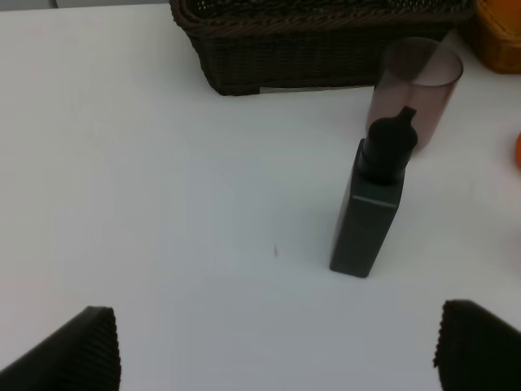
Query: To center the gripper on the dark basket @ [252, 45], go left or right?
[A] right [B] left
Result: [B] left
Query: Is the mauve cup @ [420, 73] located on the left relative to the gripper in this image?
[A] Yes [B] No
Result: [B] No
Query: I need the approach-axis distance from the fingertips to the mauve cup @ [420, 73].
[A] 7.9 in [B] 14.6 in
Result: [B] 14.6 in
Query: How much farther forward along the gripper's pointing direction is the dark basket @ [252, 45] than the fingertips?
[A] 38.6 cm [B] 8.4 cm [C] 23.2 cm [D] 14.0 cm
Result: [A] 38.6 cm
